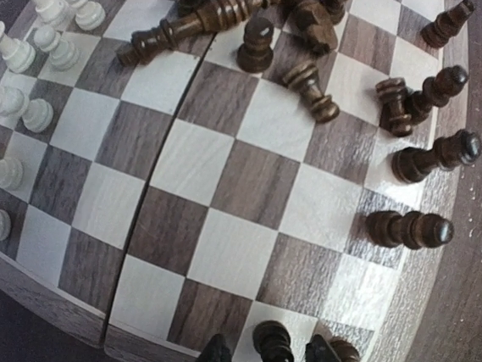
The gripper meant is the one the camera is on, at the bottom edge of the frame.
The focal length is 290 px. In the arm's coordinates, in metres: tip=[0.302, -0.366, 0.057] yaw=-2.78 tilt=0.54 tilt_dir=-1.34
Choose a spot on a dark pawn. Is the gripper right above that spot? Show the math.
Dark pawn: pixel (271, 336)
Spot straight below the gripper: (268, 348)
Gap right in the image ≈ 0.002 m
Gap up in the image ≈ 0.002 m
Image right, in the arm's axes = (cos(yaw), sin(yaw)) = (cos(-2.78), sin(-2.78)) = (-0.935, -0.354)
Image up, in the arm's axes = (-sin(yaw), cos(yaw)) = (0.354, -0.935)
Move = gap right × image right + gap up × image up = 0.002 × (-0.935, -0.354) + 0.002 × (0.354, -0.935) = (-0.001, -0.003) m
Target = tip + move = (0.302, -0.366) + (-0.001, -0.003) = (0.301, -0.369) m
Length of the move = √((-0.001)² + (-0.003)²) = 0.003 m
Lined up (within 0.02 m)? 0.003 < 0.02, so yes
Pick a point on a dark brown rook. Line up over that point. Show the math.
Dark brown rook: pixel (448, 24)
Spot straight below the gripper: (268, 348)
Gap right in the image ≈ 0.097 m
Gap up in the image ≈ 0.148 m
Image right, in the arm's axes = (cos(yaw), sin(yaw)) = (cos(-2.78), sin(-2.78)) = (-0.935, -0.354)
Image up, in the arm's axes = (-sin(yaw), cos(yaw)) = (0.354, -0.935)
Move = gap right × image right + gap up × image up = 0.097 × (-0.935, -0.354) + 0.148 × (0.354, -0.935) = (-0.038, -0.173) m
Target = tip + move = (0.302, -0.366) + (-0.038, -0.173) = (0.264, -0.539) m
Length of the move = √((-0.038)² + (-0.173)²) = 0.177 m
Lined up before moving (within 0.02 m)? 0.177 ≥ 0.02, so no
